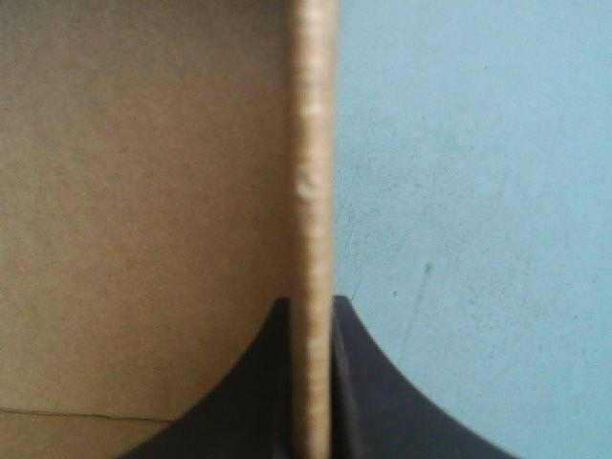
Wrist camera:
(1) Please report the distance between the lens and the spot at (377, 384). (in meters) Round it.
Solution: 0.08 meters
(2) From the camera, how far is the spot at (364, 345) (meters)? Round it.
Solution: 0.09 meters
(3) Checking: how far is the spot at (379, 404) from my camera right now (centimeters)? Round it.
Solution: 7 centimeters
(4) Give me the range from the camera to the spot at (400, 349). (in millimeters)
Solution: 393 millimeters
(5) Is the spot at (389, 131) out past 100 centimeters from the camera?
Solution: No
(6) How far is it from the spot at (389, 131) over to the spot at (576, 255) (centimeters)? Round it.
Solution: 20 centimeters
